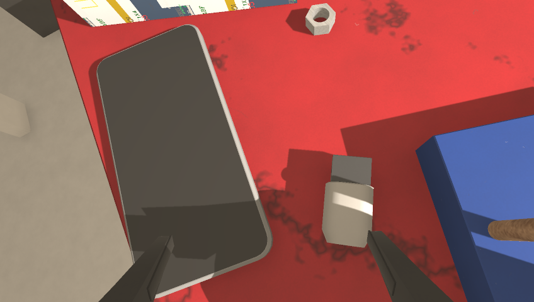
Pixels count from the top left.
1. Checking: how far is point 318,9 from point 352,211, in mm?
126 mm.
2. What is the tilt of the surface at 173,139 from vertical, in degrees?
90°.
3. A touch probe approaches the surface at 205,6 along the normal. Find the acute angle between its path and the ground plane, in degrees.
0°.
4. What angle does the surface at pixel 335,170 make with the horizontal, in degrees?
0°.
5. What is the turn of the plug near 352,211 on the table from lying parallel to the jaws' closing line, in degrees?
81°.
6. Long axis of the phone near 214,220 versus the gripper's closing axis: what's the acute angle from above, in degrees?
71°.
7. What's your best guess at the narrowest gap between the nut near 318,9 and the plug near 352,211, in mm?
83 mm.
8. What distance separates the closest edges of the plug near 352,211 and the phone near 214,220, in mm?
26 mm.
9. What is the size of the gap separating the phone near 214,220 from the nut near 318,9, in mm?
65 mm.
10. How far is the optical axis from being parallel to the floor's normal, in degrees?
18°.
